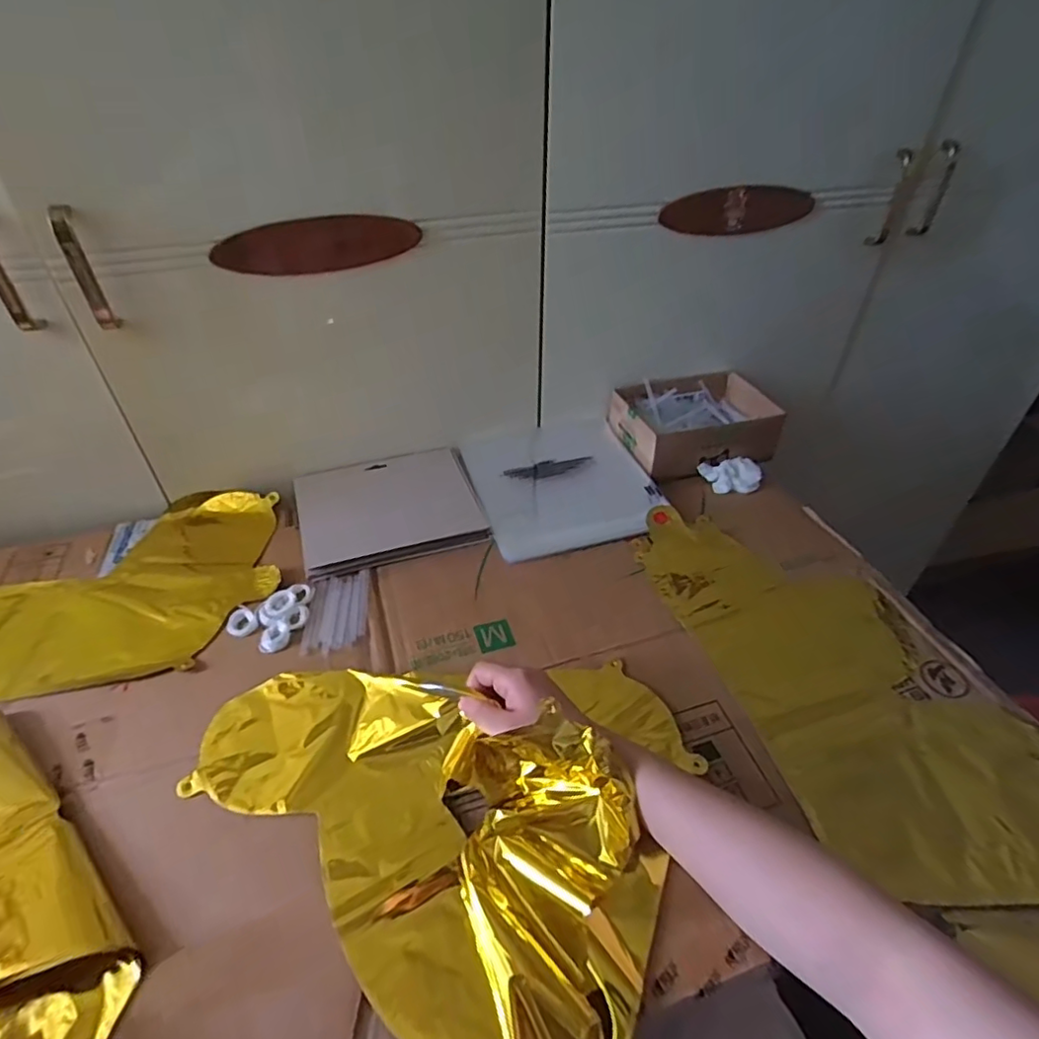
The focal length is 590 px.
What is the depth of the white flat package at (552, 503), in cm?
72.0
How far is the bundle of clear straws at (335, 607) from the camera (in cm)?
57.6
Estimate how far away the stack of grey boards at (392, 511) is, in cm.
66.3
